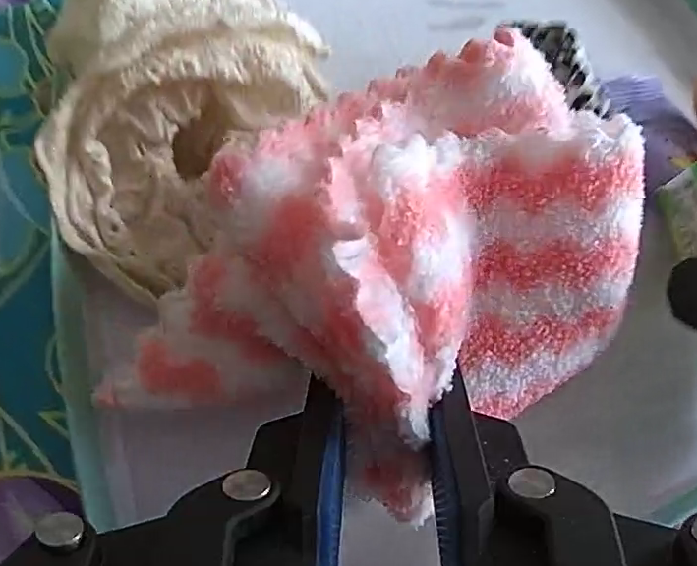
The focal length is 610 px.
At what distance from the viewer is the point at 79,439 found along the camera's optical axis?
0.113m

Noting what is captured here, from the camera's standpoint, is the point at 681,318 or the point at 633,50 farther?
the point at 633,50

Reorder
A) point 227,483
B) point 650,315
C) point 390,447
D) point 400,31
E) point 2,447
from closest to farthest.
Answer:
point 227,483 < point 390,447 < point 2,447 < point 650,315 < point 400,31

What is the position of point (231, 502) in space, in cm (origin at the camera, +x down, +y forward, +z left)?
(3.0, 7.6, 1.6)

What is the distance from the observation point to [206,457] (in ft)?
0.466

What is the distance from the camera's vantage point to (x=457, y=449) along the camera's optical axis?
0.088 metres

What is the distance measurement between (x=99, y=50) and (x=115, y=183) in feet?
0.111

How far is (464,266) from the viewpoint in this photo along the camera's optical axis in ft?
0.340

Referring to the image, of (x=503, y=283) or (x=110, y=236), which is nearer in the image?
(x=503, y=283)

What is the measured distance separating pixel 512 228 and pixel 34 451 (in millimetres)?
125

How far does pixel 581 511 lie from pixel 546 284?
2.06 inches

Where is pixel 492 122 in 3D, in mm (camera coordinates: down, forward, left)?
(-30, 108, -27)

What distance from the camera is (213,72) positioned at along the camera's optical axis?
13.9 cm

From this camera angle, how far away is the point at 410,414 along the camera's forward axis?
9.4 cm

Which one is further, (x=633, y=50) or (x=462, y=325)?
(x=633, y=50)

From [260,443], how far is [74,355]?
0.187 ft

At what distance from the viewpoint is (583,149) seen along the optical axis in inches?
4.15

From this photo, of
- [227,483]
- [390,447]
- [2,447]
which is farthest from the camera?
[2,447]

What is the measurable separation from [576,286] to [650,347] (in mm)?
84

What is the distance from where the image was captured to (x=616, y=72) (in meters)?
0.233

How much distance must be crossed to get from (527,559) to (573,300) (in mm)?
59

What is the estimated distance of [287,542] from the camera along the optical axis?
0.243 ft

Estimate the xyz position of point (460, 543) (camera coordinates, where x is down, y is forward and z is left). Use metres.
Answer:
(0.034, 0.072, -0.014)
